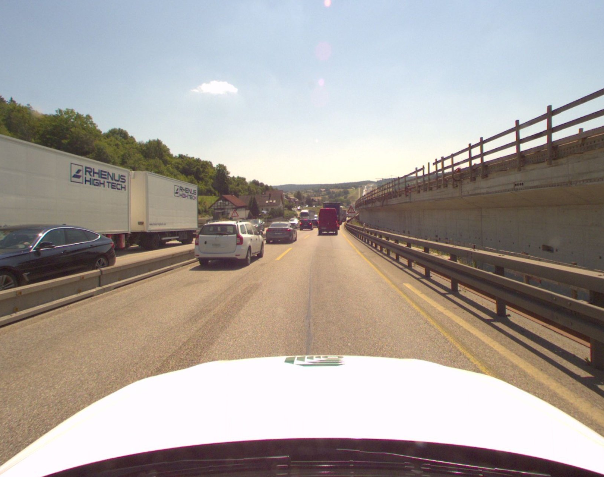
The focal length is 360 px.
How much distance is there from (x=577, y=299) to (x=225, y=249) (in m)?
9.30

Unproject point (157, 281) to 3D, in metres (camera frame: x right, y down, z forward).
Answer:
(-3.72, 1.07, 9.41)

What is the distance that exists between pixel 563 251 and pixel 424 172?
12027 millimetres

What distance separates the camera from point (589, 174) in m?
9.12

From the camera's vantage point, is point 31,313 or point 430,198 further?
point 430,198

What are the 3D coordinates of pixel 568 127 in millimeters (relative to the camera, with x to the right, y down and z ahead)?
(7252, -2988, 9557)

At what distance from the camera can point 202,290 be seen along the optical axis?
8084 millimetres

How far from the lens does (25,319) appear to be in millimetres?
5916

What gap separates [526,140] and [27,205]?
52.1ft

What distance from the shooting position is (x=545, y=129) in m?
10.4

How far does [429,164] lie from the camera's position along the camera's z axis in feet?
71.5

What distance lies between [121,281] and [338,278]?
5223 millimetres

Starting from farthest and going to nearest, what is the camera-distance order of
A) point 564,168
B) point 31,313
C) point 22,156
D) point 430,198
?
point 430,198 > point 22,156 > point 564,168 > point 31,313

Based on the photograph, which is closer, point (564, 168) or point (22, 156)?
point (564, 168)

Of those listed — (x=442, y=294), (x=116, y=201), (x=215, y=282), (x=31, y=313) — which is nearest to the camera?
(x=31, y=313)

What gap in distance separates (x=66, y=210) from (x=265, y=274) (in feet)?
25.8

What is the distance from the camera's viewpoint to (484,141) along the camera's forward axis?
47.2 ft

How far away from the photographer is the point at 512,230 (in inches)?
585

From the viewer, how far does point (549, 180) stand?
1066cm

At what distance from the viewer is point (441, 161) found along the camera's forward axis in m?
19.2

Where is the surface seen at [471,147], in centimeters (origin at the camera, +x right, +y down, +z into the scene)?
(748, -398, 1558)

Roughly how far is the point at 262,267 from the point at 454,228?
13915 millimetres

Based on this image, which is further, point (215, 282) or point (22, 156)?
point (22, 156)
